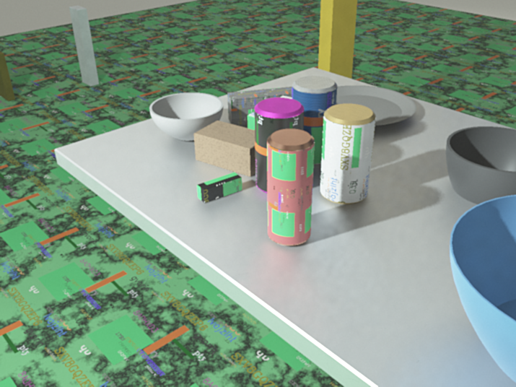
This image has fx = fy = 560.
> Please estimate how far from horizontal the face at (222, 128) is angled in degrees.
~0 deg
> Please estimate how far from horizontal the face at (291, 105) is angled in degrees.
~0 deg
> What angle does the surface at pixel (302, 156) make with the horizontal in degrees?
~90 deg
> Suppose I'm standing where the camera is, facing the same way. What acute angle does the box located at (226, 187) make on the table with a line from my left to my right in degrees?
~35 deg
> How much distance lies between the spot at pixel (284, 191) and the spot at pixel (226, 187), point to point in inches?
~6 inches
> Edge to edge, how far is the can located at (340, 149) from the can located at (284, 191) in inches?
~3 inches
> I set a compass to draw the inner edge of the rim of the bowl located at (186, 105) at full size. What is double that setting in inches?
~5 inches
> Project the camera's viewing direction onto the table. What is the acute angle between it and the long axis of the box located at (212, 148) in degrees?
~56 deg
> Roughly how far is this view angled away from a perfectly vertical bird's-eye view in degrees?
~60 deg
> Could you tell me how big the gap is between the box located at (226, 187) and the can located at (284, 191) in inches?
~4 inches
